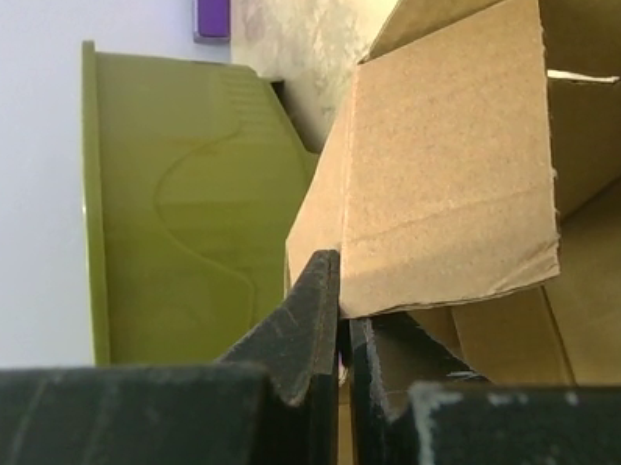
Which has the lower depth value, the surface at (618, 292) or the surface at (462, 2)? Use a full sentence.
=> Weighing the surface at (618, 292) against the surface at (462, 2) for camera distance, the nearer is the surface at (462, 2).
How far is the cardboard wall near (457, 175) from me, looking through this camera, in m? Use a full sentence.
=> In camera coordinates, the cardboard wall near (457, 175) has a depth of 0.100 meters.
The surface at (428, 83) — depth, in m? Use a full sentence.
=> The surface at (428, 83) is at a depth of 0.111 meters.
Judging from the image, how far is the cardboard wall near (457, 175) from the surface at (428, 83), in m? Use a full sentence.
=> The segment joining the cardboard wall near (457, 175) and the surface at (428, 83) has a length of 0.021 meters.
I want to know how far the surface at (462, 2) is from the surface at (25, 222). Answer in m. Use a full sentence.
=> The direct distance between the surface at (462, 2) and the surface at (25, 222) works out to 0.714 meters.
